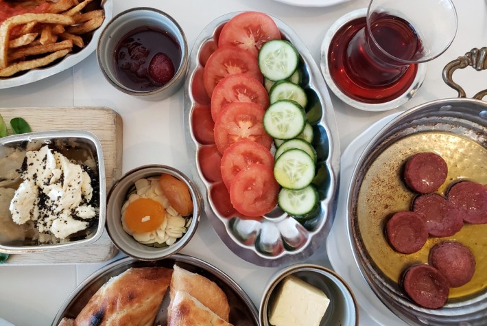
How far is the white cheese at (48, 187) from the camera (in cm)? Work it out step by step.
Edge pixels: (44, 145), (44, 242)
True size ≈ 8.9 cm
Size in the image = 242 - 145 = 97 px
Focal length ≈ 440 px
Distance from the camera = focal length * true size / size in the image = 440 * 8.9 / 97 = 40.4 cm
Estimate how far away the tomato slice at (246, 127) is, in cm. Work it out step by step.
Edge pixels: (214, 137), (271, 138)
True size ≈ 5.4 cm
Size in the image = sqrt((271 - 214)^2 + (138 - 137)^2) = 57 px
Distance from the camera = focal length * true size / size in the image = 440 * 5.4 / 57 = 41.7 cm
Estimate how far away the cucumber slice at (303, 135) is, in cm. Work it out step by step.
Edge pixels: (275, 147), (313, 127)
True size ≈ 4.1 cm
Size in the image = sqrt((313 - 275)^2 + (147 - 127)^2) = 43 px
Distance from the camera = focal length * true size / size in the image = 440 * 4.1 / 43 = 42.0 cm
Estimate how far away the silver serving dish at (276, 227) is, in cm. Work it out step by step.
Edge pixels: (272, 17), (270, 266)
True size ≈ 24.6 cm
Size in the image = sqrt((272 - 270)^2 + (266 - 17)^2) = 249 px
Distance from the camera = focal length * true size / size in the image = 440 * 24.6 / 249 = 43.5 cm
